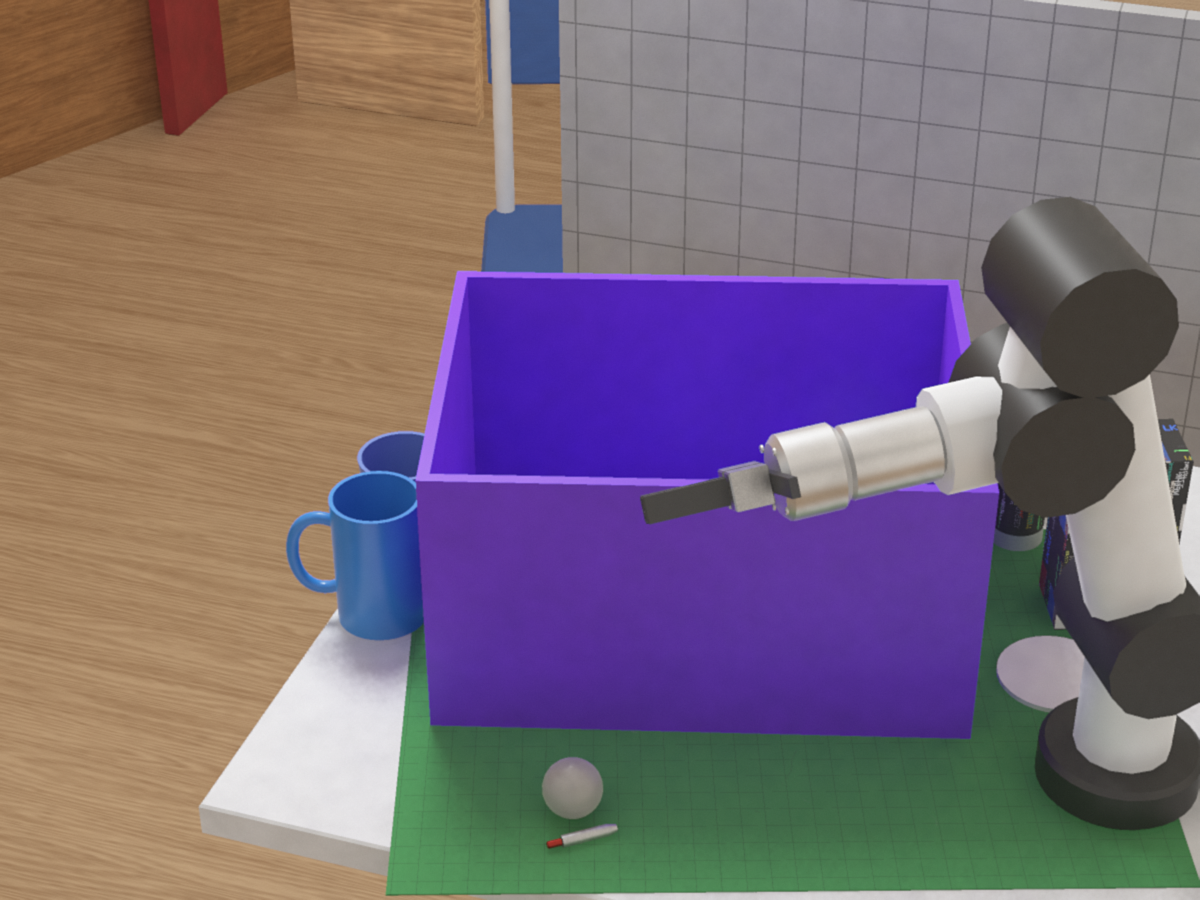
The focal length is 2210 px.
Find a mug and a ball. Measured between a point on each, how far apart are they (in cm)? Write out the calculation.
Mug: pixel (369, 554), depth: about 168.5 cm
Ball: pixel (572, 788), depth: about 153.4 cm
Offset across the image: about 22.1 cm
Depth offset = 168.5 - 153.4 = 15.1 cm
Distance = sqrt(offset across the image^2 + depth offset^2) = sqrt(22.1^2 + 15.1^2) = 26.8 cm
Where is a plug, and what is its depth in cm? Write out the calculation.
Position in the image: (583, 836)
Edges: (546, 845), (616, 828)
Apparent span = sqrt((616 - 546)^2 + (845 - 828)^2) = 72 px
True span: about 5.1 cm
Depth = focal length * true span / apparent span = 2210 * 5.1 / 72 = 156.5 cm
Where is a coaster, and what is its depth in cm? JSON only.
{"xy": [1041, 671], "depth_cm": 168.9}
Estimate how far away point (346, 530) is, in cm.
168.0
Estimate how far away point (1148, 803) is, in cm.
153.0
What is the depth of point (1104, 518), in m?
1.42
